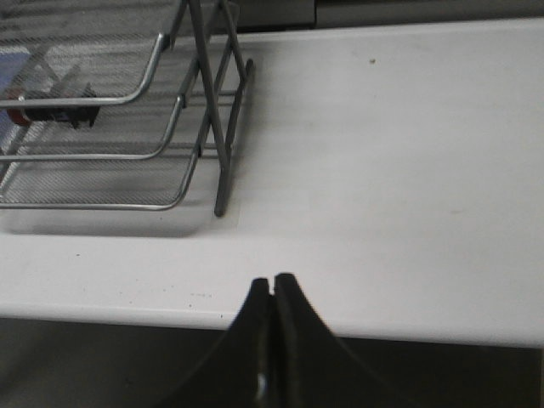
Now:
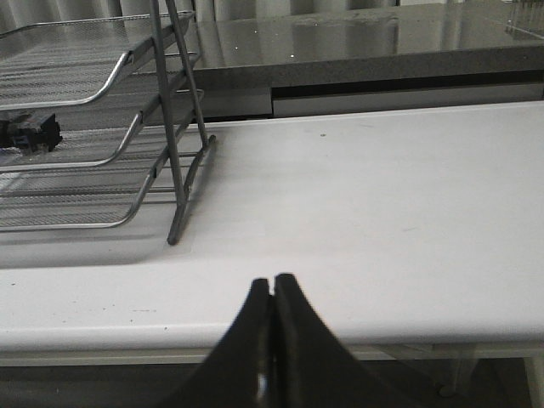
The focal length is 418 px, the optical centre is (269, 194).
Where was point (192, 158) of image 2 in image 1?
[232, 100]
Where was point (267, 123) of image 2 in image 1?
[309, 38]
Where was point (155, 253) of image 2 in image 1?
[203, 226]
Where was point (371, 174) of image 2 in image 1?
[423, 127]
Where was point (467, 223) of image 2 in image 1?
[520, 204]
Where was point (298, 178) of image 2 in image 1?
[344, 128]
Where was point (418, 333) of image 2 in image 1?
[455, 338]
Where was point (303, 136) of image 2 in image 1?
[350, 62]
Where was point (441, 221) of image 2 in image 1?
[493, 200]
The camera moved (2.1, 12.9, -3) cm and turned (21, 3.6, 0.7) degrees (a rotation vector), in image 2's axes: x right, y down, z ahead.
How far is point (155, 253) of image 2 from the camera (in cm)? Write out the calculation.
Match in image 1: (203, 226)
Lens distortion: small
With the camera's turn undone = (203, 226) rotated by (-21, -3.6, -0.7) degrees = (169, 395)
Shift in y = 395 - 253 = 142 px
Pixels from centre = 395 - 194 = 201 px
Depth = (focal length * move down - pixels from centre * move ahead) / shift = (418 * 12.9 - 201 * (-3)) / 142 = (5392.2 - (-603)) / 142 = 5995.2 / 142 = 42.2 cm
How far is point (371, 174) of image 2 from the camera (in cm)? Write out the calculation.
Match in image 1: (423, 127)
Lens distortion: small
With the camera's turn undone = (423, 127) rotated by (-21, -3.6, -0.7) degrees = (395, 280)
Shift in y = 280 - 174 = 106 px
Pixels from centre = 280 - 194 = 86 px
Depth = (focal length * move down - pixels from centre * move ahead) / shift = (418 * 12.9 - 86 * (-3)) / 106 = (5392.2 - (-258)) / 106 = 5650.2 / 106 = 53.3 cm
